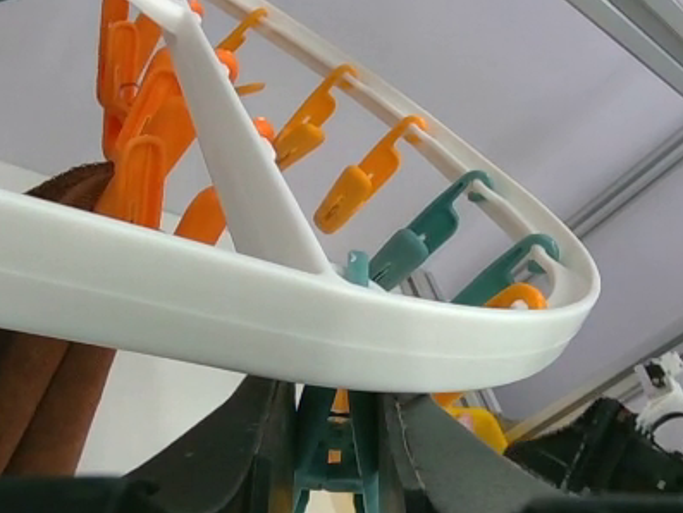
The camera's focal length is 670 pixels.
The camera is separated from the point at (498, 78) by 78 centimetres.
The camera is separated from the teal clip @ (339, 465) by 13 centimetres.
The camera is separated from the point at (534, 154) by 90 centimetres.
The camera is separated from the point at (668, 21) by 33 centimetres.
The camera is separated from the point at (487, 333) by 11 centimetres.
The camera is separated from the point at (606, 38) by 78 centimetres.
The segment joining the point at (534, 154) and the teal clip @ (339, 465) has a length of 84 centimetres.
A string stretched from the point at (670, 47) to the point at (498, 78) would measure 44 centimetres.
